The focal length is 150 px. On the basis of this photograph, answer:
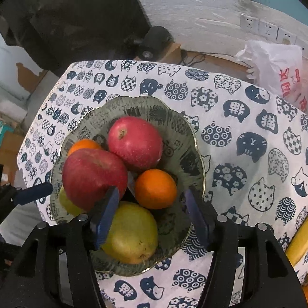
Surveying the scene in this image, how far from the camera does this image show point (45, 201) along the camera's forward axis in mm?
241

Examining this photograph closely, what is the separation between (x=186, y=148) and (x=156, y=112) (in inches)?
2.97

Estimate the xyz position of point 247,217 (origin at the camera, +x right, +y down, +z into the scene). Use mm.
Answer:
(105, 71, 129)

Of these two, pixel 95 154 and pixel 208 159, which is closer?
pixel 95 154

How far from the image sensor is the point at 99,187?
0.404 feet

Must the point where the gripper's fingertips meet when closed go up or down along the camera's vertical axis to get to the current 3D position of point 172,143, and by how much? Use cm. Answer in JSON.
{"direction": "up", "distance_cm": 5.1}

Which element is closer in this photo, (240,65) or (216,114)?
(216,114)

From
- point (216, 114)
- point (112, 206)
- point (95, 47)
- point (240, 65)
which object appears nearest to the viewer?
point (112, 206)

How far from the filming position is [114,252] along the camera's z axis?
11.8 cm

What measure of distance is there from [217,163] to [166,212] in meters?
0.09

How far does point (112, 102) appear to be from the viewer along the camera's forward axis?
0.714 feet

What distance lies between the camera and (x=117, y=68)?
280mm

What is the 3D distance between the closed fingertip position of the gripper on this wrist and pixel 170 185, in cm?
2.9

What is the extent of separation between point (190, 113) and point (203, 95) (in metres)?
0.04

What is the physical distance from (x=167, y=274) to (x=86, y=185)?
145mm

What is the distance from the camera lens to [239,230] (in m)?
0.06

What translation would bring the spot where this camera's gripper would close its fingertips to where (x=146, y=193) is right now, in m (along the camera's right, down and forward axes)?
(-0.007, 0.005, 0.018)

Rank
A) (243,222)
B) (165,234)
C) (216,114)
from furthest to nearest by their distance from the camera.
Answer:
1. (216,114)
2. (165,234)
3. (243,222)

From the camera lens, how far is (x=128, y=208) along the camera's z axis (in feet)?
0.47

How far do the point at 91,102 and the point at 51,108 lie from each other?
0.18 m

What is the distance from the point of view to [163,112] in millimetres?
217

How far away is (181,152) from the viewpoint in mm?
196

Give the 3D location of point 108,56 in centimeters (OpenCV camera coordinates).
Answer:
(-21.7, -46.6, 56.2)

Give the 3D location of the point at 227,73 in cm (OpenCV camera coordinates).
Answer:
(38.2, -41.0, 60.2)

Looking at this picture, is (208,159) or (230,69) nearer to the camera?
(208,159)

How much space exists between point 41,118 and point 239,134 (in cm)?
50.8

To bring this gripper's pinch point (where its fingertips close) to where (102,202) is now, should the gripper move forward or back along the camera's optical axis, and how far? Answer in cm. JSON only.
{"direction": "back", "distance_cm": 3.8}
